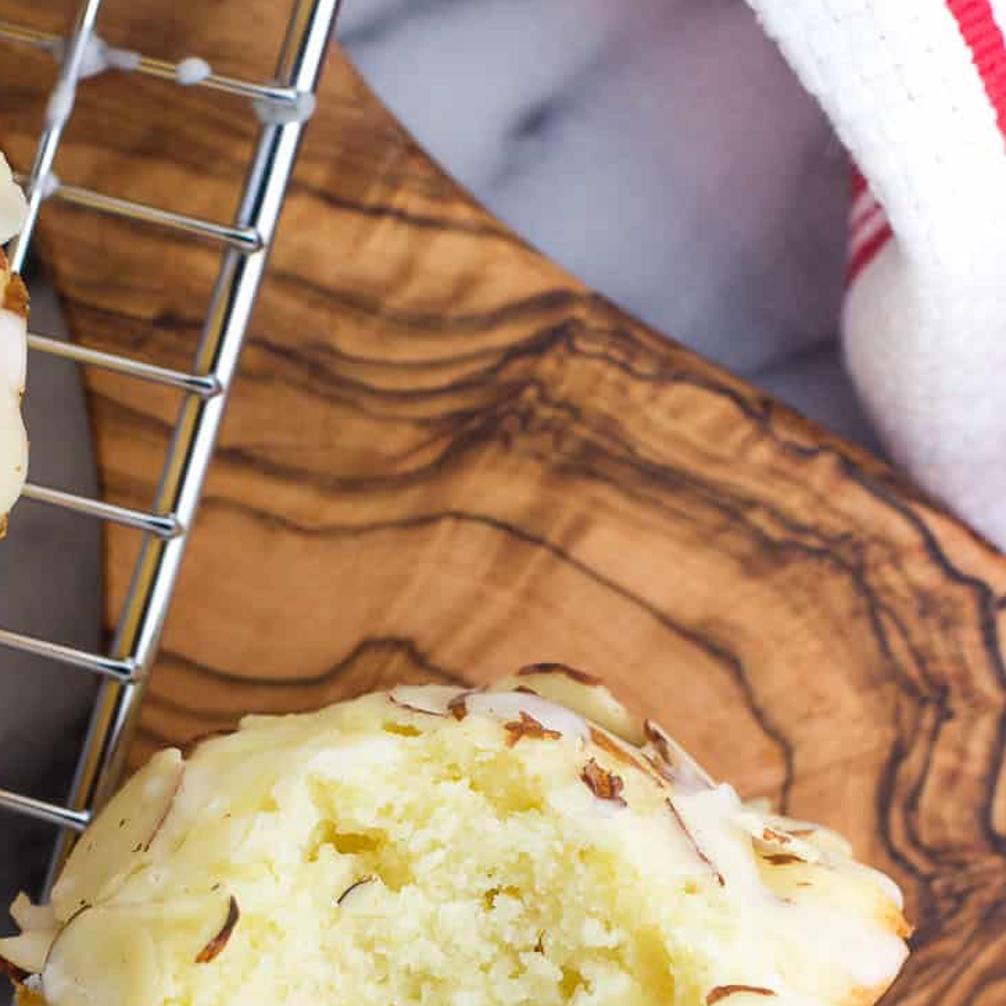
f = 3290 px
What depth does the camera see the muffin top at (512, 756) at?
0.283 metres.
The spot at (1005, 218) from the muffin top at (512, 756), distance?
0.079 metres.
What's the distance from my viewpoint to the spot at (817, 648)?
0.320 metres.
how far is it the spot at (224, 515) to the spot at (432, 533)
0.020 metres.
